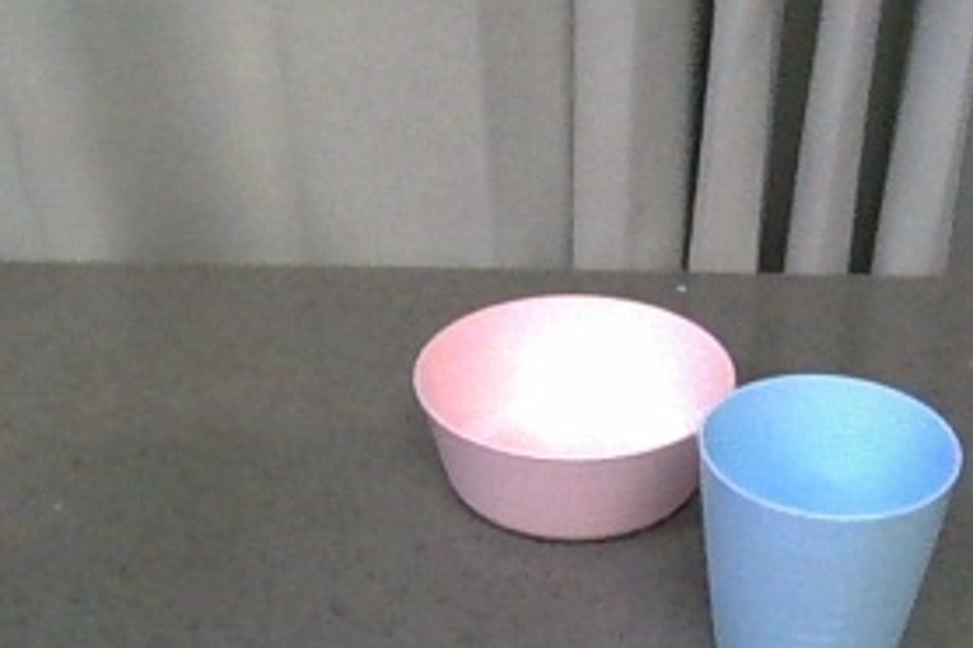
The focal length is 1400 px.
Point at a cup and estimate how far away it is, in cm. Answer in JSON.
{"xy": [834, 474], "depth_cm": 45.1}
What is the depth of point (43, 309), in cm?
68.9
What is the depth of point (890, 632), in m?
0.43
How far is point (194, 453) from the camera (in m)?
0.57
